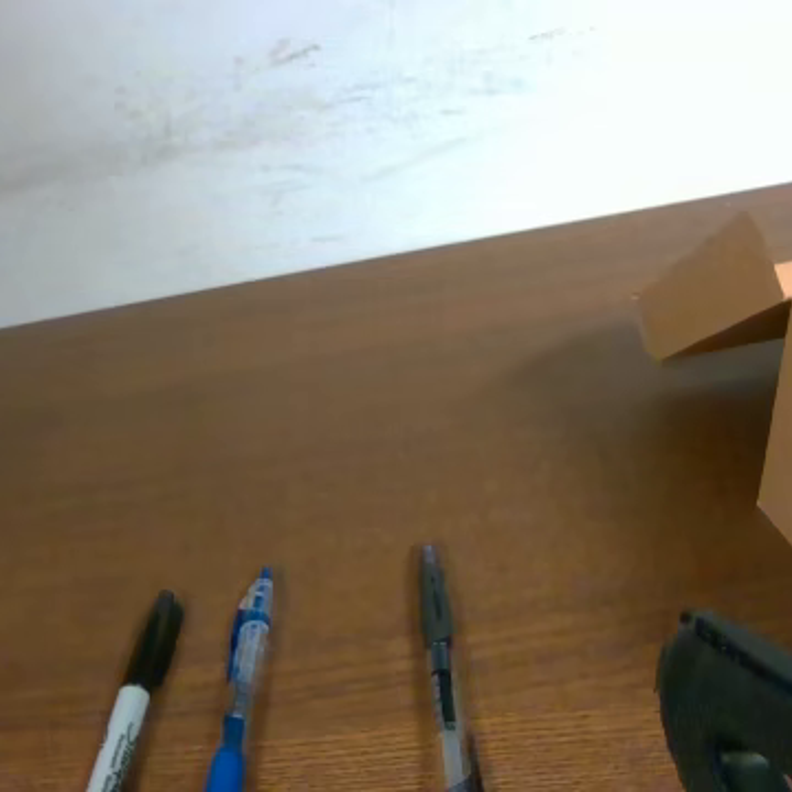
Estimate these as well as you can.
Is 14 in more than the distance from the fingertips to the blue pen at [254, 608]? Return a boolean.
True
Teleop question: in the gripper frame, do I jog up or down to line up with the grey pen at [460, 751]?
To aim directly at the grey pen at [460, 751], the end effector must shift, in its own frame, down.
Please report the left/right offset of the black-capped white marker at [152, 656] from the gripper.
It comes to 7.0 cm left.
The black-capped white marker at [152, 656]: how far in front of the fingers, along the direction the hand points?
About 14.1 cm, forward only.
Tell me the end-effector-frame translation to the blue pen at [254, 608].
Move the gripper 3.0 cm left, 13.8 cm down and 15.9 cm forward.
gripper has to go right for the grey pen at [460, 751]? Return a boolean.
True
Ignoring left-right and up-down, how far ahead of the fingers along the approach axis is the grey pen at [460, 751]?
Roughly 9.0 cm.
